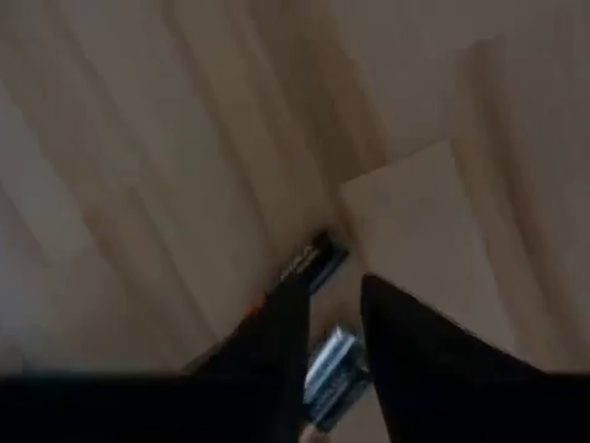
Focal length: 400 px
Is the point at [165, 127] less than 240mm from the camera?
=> yes
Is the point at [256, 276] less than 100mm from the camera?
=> no
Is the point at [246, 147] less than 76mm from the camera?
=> no
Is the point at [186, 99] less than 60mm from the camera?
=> no
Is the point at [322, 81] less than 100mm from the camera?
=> no
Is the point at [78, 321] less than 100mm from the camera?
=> no
